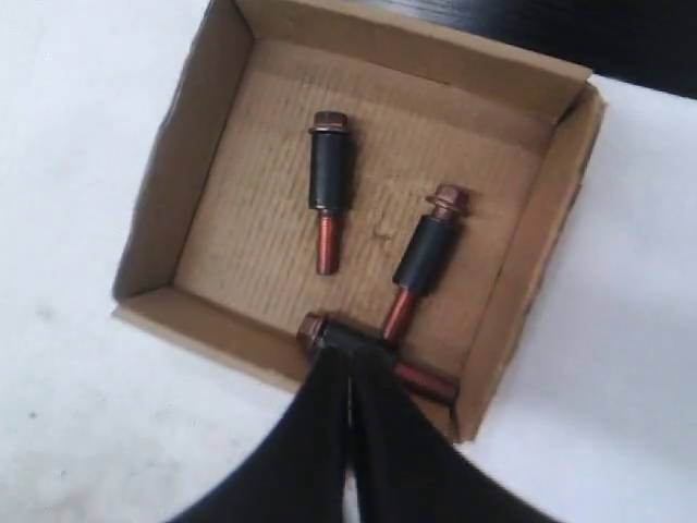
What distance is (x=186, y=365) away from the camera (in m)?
0.27

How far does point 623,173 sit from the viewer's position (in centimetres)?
24.5

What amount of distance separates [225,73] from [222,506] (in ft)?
0.76

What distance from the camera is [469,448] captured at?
0.824 ft

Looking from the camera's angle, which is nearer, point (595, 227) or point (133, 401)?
point (595, 227)

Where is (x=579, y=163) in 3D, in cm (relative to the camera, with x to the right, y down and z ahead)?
(9.1, -2.9, 21.2)

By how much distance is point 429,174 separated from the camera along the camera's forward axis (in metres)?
0.26

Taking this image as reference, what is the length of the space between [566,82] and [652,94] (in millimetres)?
58

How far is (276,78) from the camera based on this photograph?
0.892 ft

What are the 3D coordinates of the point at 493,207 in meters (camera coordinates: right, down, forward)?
(0.069, -0.014, 0.253)

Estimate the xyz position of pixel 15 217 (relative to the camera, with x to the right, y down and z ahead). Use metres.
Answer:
(-0.181, -0.010, 0.293)

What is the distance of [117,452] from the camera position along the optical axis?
0.28 metres

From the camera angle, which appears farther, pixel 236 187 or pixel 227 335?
pixel 236 187

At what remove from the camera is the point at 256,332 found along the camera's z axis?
260mm

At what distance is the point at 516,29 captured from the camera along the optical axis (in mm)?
259

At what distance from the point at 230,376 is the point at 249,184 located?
98 millimetres

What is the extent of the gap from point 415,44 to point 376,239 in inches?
3.58

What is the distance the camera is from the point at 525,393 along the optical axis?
9.77 inches

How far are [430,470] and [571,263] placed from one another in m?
0.20

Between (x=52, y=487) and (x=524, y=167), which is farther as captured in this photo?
(x=52, y=487)

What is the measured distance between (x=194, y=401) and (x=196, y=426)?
0.041ft
